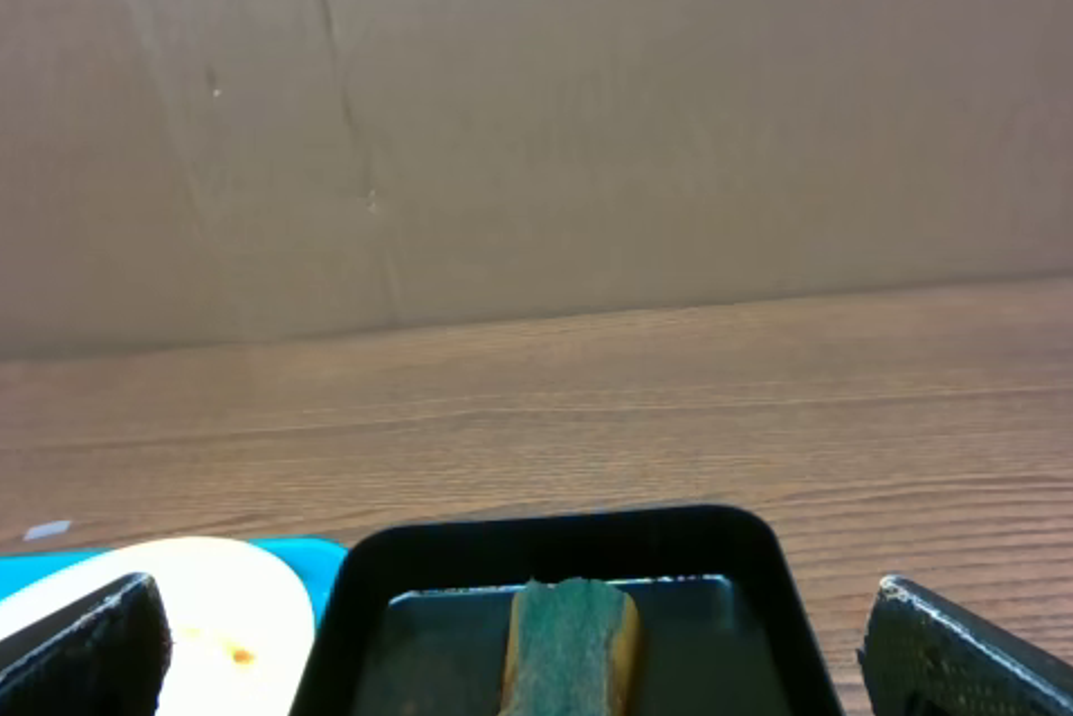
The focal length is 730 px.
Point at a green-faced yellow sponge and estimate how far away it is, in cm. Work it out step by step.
Pixel: (571, 618)
Edges: (506, 663), (631, 677)
Size in pixels = √((631 − 506)² + (677 − 663)²) = 126 px
True size ≈ 4.8 cm
Distance = focal length × true size ÷ size in pixels = 730 × 4.8 ÷ 126 = 27.8 cm
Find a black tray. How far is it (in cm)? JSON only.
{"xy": [407, 661], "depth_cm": 31.6}
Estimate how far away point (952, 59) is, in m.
0.53
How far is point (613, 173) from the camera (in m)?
0.58
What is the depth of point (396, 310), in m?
0.65
